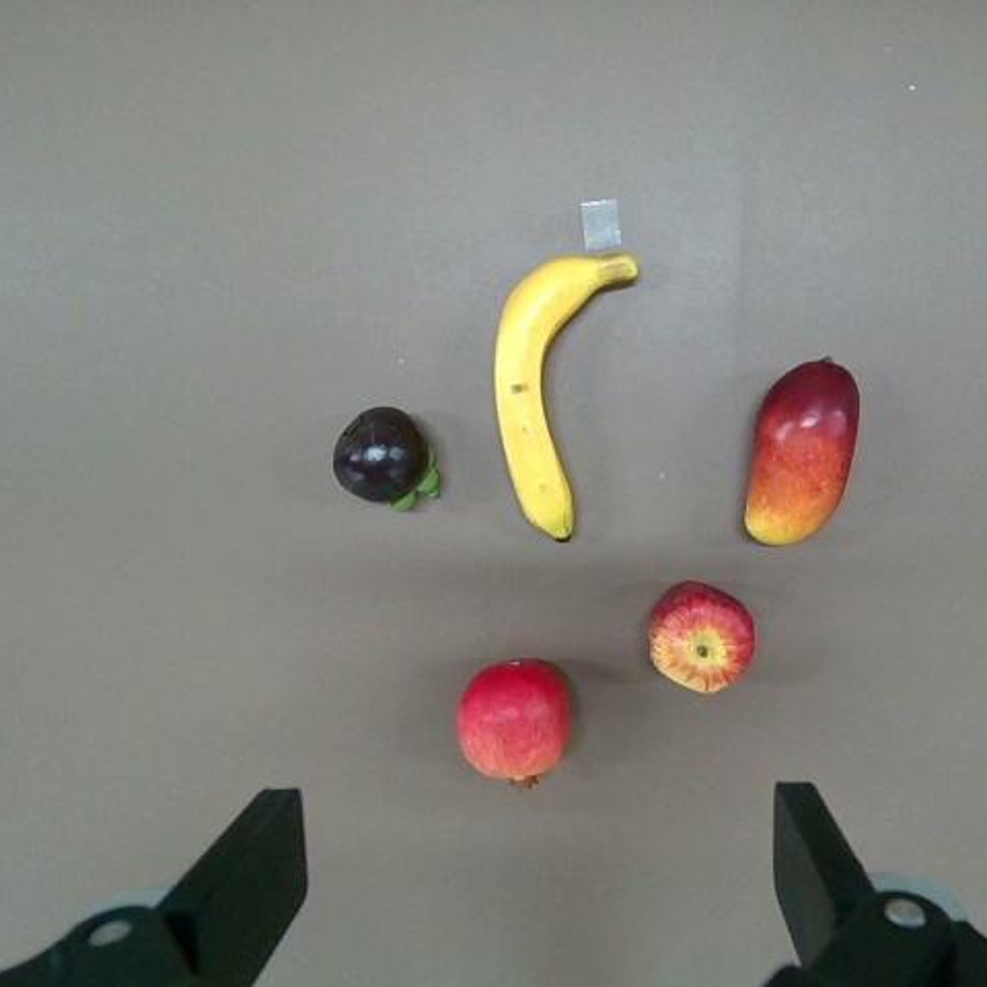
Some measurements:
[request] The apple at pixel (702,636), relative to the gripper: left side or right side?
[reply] right
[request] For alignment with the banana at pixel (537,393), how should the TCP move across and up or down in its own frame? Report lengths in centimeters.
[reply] left: 2.7 and up: 10.1
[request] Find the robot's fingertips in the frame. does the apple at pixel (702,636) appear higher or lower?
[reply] higher
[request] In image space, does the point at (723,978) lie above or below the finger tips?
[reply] below
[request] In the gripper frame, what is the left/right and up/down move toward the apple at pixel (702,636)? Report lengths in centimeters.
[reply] right: 7.8 and down: 5.4
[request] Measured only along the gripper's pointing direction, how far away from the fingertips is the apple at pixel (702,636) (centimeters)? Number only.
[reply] 34.2
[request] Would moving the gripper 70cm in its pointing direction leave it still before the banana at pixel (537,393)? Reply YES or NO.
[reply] NO
